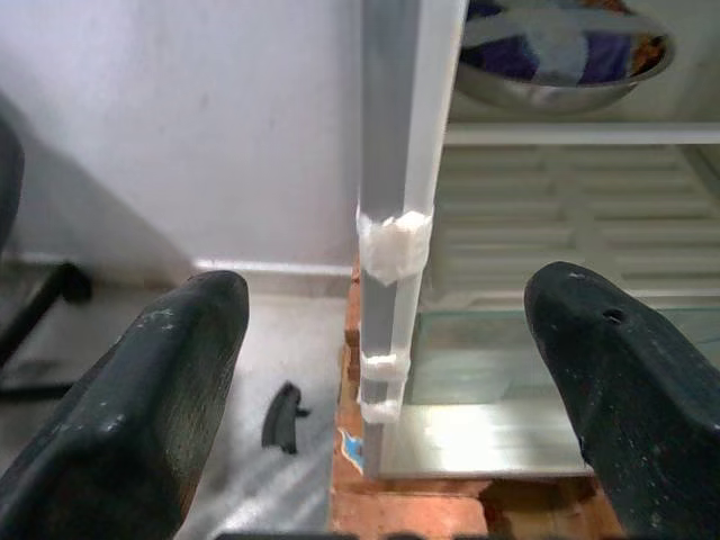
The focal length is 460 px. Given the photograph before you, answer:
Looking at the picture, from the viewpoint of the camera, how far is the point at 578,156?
467 millimetres

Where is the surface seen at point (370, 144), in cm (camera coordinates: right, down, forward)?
(0.4, -4.8, 17.1)

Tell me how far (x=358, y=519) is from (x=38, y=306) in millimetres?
695

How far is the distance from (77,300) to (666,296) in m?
0.998

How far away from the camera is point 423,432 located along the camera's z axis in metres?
0.531

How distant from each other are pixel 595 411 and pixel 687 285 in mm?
382

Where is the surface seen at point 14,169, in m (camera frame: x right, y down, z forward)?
(-0.460, -0.139, 0.601)

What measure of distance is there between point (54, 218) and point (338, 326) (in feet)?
1.835

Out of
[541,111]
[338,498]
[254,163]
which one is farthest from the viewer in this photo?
[254,163]

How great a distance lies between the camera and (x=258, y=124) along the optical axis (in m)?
0.658

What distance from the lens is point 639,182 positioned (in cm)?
44.6

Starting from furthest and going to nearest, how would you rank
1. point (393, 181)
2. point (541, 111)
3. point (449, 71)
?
point (541, 111) > point (393, 181) > point (449, 71)

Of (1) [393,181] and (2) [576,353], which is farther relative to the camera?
(1) [393,181]

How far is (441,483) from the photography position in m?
0.570

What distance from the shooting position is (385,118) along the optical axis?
162 mm

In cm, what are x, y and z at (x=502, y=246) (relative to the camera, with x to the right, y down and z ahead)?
(12.3, -2.3, 39.8)

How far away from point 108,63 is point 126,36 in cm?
5.3

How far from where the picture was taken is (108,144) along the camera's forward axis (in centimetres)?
69.9

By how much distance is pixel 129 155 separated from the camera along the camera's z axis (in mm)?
714

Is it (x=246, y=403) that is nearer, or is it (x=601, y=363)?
(x=601, y=363)

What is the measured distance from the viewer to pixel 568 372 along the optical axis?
84 millimetres

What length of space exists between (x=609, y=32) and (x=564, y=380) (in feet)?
0.929
